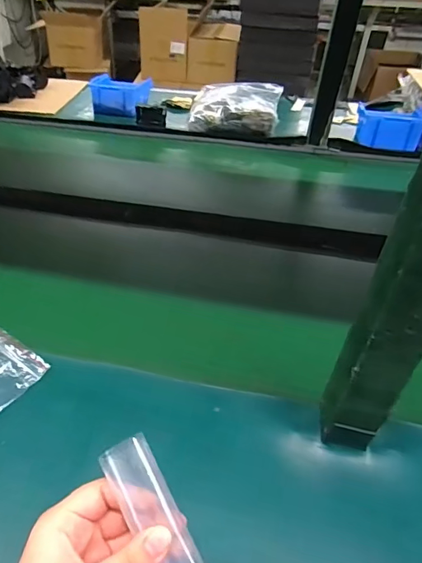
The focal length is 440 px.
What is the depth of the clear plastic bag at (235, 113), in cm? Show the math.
Endpoints: (190, 107), (277, 113)
Real span: about 20.1 cm
Span in the image = sqrt((277 - 190)^2 + (113 - 107)^2) = 87 px
Distance = focal length * real span / span in the image = 440 * 20.1 / 87 = 101.7 cm
